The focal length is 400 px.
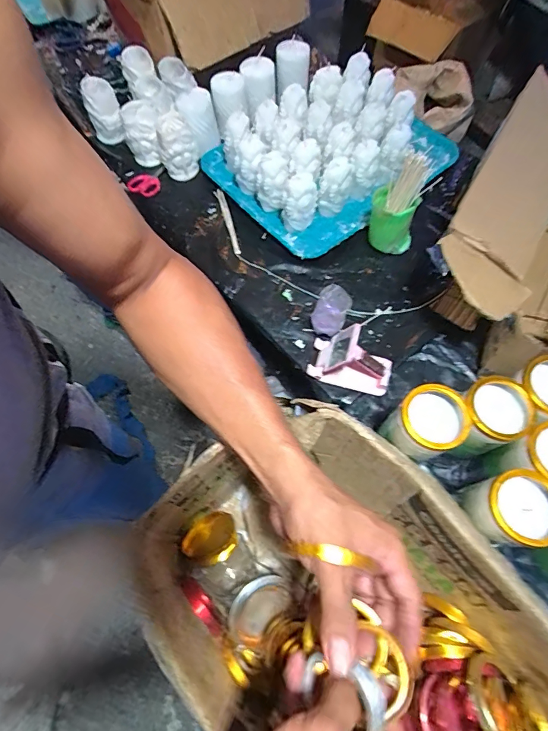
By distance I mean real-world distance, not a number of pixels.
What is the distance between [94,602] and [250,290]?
39.45 inches

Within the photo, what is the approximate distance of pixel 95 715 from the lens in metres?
1.018

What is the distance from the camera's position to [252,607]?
454 millimetres

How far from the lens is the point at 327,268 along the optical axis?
0.709 meters

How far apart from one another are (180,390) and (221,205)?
524 mm

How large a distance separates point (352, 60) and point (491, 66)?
1.568m

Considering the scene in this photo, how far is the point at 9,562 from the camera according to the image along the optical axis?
1.090 metres

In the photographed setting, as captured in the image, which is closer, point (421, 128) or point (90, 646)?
point (421, 128)

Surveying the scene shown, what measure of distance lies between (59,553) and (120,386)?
52.5cm

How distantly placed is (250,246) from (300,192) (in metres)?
0.127

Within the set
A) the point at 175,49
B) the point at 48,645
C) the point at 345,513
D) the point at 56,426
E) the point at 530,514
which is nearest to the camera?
the point at 345,513

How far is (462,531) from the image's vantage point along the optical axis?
0.364 metres

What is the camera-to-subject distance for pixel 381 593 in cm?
31.6

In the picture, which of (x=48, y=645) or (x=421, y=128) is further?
(x=48, y=645)

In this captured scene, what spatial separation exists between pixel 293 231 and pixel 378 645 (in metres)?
0.641

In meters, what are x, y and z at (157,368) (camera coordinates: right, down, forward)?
(-0.106, 0.002, 0.367)

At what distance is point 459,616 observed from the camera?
43.8cm

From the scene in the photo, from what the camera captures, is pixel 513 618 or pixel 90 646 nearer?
pixel 513 618

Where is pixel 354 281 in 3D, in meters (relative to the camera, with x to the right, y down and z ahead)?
(0.140, -0.146, 0.702)

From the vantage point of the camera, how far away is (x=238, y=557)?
0.506m

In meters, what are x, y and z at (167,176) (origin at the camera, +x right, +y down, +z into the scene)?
(-0.211, -0.377, 0.802)

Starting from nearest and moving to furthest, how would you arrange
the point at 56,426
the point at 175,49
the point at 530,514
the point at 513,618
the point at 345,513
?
the point at 345,513
the point at 513,618
the point at 530,514
the point at 56,426
the point at 175,49

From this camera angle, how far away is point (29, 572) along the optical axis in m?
1.099
